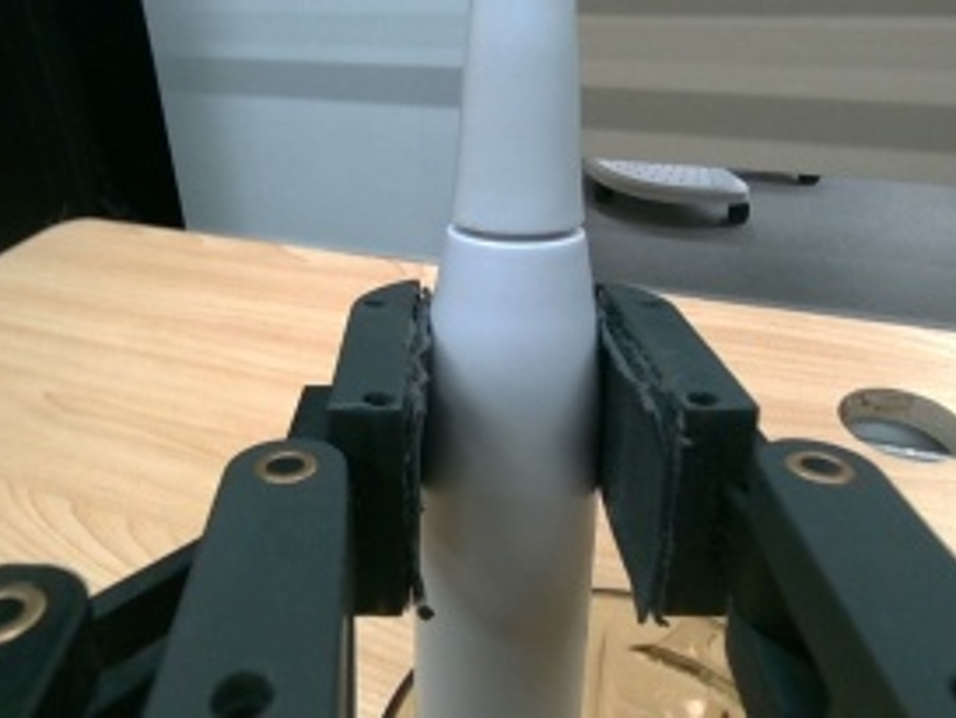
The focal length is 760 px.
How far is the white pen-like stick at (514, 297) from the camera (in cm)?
9.4
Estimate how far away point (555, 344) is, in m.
0.089
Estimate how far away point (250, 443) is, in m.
0.342
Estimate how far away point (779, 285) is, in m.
1.579
